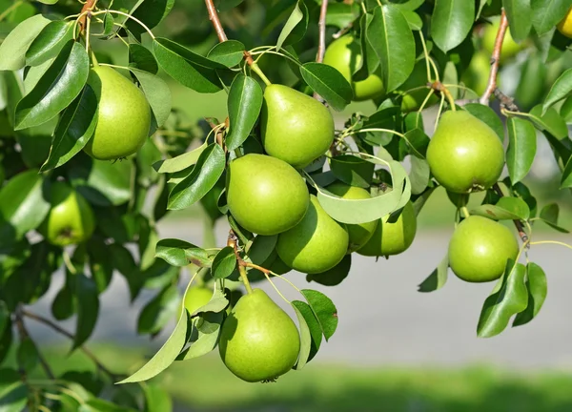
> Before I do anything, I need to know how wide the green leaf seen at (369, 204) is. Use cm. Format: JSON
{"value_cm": 5.4}
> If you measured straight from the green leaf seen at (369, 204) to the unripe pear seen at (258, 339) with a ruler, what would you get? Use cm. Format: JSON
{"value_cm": 16.1}
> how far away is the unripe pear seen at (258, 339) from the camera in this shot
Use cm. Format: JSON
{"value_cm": 115.2}
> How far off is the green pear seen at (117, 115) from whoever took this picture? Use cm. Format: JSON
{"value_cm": 114.7}
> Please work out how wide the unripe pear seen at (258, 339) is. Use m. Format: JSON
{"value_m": 0.071}
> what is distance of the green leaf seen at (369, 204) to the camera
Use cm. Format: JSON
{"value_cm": 119.7}
